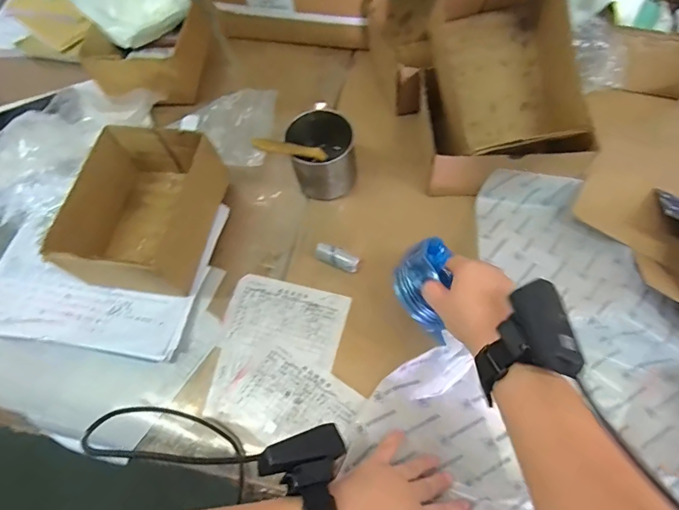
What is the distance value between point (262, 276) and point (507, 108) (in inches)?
15.81

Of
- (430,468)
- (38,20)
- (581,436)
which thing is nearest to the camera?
(581,436)

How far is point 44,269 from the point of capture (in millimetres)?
569

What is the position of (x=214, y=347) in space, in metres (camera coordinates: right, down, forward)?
(-0.152, 0.112, 0.508)

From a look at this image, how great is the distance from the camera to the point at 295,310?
520mm

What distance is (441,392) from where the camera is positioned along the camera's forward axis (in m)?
0.451

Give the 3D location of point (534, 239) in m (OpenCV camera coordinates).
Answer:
(0.246, -0.020, 0.506)

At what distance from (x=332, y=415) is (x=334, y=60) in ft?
1.871

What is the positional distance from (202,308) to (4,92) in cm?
69.8

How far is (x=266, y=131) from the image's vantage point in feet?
2.065

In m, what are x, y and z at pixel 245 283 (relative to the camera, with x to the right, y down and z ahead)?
(-0.121, 0.037, 0.538)

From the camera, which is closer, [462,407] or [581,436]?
[581,436]

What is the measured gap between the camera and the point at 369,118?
0.644 metres

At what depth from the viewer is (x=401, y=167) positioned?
59.8 cm

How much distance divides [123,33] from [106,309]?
0.454m

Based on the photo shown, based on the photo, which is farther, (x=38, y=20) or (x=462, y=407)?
(x=38, y=20)

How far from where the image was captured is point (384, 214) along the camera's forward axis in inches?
22.48

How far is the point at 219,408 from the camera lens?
474 millimetres

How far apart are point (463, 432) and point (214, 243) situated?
1.282 feet

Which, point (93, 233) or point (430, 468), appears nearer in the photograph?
point (430, 468)

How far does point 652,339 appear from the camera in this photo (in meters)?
0.417

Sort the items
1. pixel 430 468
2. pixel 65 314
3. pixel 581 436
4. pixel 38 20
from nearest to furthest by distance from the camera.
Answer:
pixel 581 436 < pixel 430 468 < pixel 65 314 < pixel 38 20

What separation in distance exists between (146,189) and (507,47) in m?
0.546
